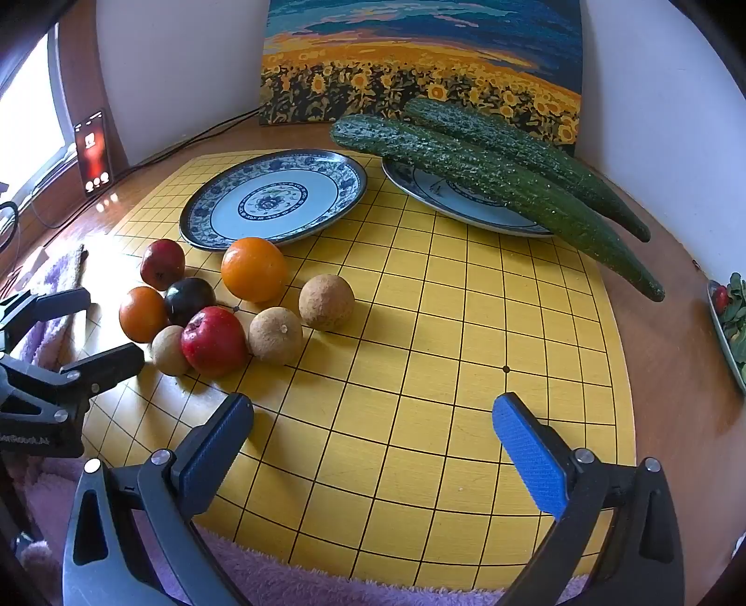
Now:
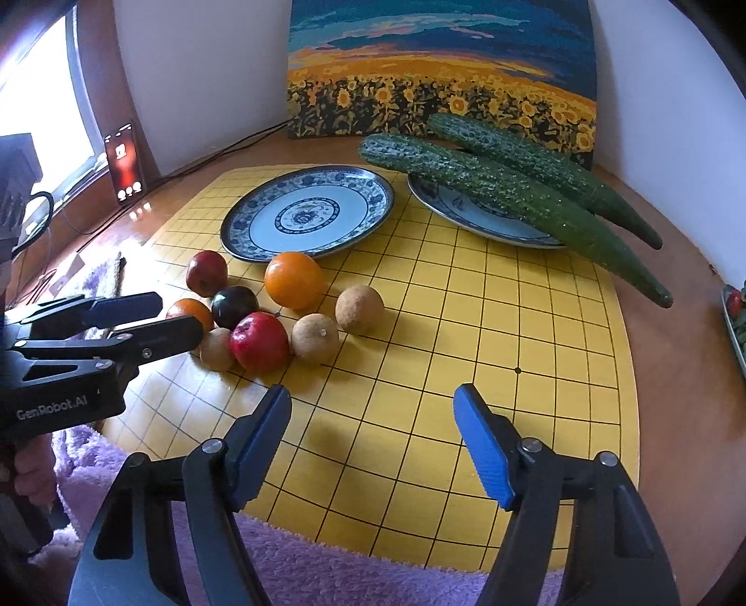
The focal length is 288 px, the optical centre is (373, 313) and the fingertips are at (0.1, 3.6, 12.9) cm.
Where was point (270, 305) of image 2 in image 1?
[228, 298]
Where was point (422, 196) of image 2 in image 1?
[397, 180]
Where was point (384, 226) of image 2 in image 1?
[355, 211]
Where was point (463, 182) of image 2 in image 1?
[443, 164]
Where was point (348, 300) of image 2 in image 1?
[313, 291]
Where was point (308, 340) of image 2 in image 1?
[267, 339]
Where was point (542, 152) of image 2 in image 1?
[527, 139]
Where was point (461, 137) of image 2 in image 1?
[440, 123]
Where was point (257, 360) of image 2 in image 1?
[210, 362]
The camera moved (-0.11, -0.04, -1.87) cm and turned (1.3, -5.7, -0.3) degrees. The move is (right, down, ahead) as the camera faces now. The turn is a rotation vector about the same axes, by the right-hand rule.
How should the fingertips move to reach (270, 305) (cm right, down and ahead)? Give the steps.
Match in image 1: (228, 298)
Lens distortion: small
Without the rotation = (228, 298) rotated by (-1.3, 5.7, 0.3) degrees = (262, 304)
Shift in x = 262 - 270 = -8 px, too small to triangulate
Depth: about 17.6 cm
Right of the camera: about -6.6 cm
Down from the camera: about -0.5 cm
From the fingertips = (right, down, depth) - fingertips = (-6.6, -0.5, 17.6) - (0.1, 3.6, 12.9) = (-6.7, -4.1, 4.7) cm
Between the fingers? no
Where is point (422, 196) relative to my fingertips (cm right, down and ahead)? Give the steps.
Match in image 1: (397, 180)
Lens distortion: too large to triangulate
Depth: about 21.1 cm
Right of the camera: about 3.8 cm
Down from the camera: about -9.2 cm
From the fingertips = (right, down, depth) - fingertips = (3.8, -9.2, 21.1) - (0.1, 3.6, 12.9) = (3.7, -12.8, 8.2) cm
Between the fingers? no
